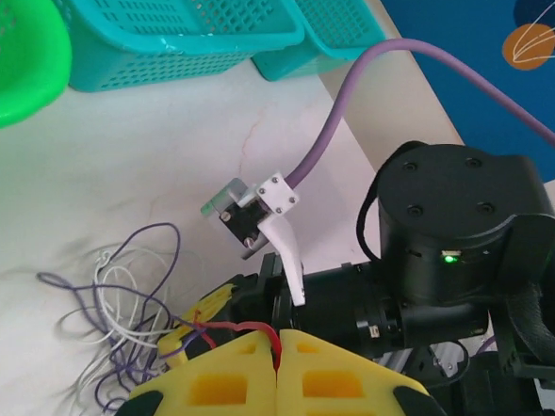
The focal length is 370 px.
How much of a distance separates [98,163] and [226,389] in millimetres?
267

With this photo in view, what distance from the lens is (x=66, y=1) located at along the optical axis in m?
0.212

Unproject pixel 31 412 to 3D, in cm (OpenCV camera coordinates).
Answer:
(-13.9, 11.6, 20.5)

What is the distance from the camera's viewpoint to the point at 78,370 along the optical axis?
0.228 metres

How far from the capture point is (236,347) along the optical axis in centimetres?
8.0

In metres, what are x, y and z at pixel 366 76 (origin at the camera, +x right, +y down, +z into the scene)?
(0.155, -0.231, 0.652)

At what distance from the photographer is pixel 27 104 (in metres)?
0.177

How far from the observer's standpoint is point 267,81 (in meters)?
0.508

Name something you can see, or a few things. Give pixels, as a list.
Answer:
- red wire [237,328]

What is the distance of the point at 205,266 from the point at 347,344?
155 millimetres

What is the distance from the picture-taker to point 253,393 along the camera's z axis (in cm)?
6.3

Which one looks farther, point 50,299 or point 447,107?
point 447,107

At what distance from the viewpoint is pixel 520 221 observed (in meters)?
0.147

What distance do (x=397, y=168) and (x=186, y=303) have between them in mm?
202

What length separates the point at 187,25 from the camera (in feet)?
1.421

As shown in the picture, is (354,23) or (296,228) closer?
(296,228)

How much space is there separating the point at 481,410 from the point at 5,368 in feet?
1.243

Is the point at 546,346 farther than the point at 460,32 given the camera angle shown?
No
